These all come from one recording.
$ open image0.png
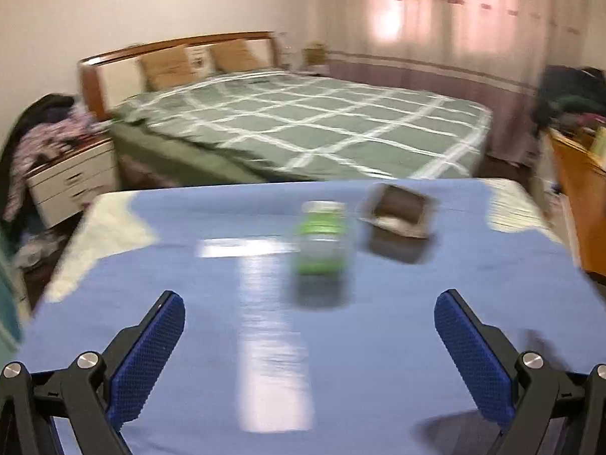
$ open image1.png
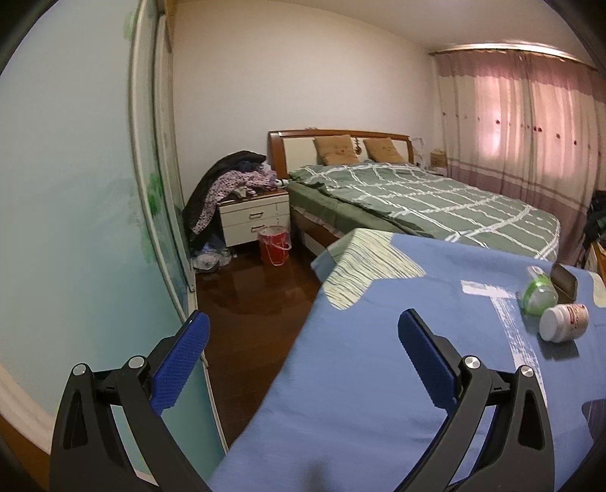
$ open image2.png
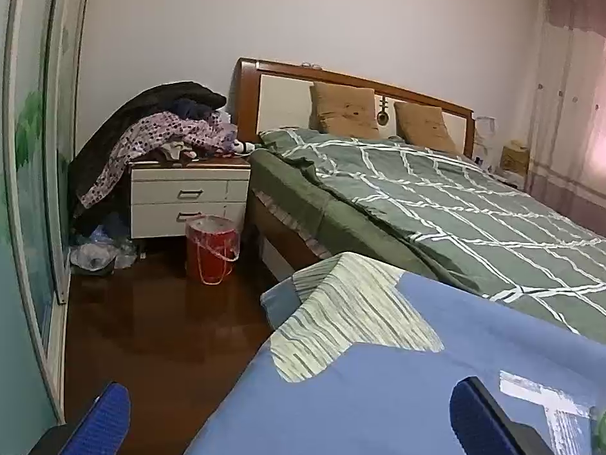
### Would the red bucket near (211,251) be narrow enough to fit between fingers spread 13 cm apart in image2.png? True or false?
false

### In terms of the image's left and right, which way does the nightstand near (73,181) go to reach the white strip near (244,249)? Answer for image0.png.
right

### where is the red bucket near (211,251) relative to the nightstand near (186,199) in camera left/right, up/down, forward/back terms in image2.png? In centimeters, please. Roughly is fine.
14 to the right; 25 down; 6 back

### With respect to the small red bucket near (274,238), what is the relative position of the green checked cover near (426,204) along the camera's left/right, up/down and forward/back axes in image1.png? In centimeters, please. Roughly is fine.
96 to the right; 19 up; 49 back

